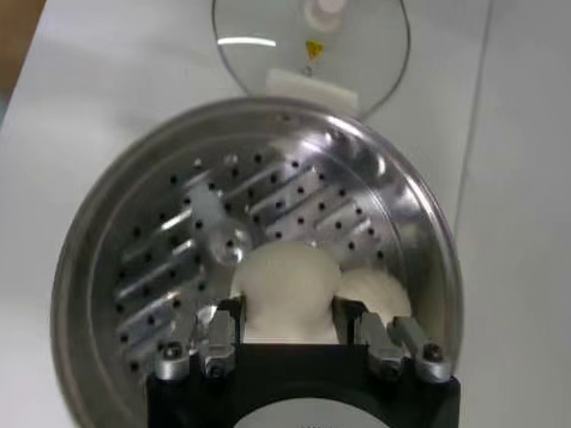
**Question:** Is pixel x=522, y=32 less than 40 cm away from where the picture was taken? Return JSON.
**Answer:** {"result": false}

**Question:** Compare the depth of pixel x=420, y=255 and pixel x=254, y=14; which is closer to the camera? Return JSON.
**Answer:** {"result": "pixel x=420, y=255"}

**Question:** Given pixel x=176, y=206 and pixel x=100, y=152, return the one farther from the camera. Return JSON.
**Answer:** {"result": "pixel x=100, y=152"}

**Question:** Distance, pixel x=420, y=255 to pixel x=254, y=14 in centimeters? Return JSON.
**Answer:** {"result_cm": 39.8}

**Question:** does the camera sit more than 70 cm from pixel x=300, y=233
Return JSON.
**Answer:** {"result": false}

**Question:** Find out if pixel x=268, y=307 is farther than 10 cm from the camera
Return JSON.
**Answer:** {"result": true}

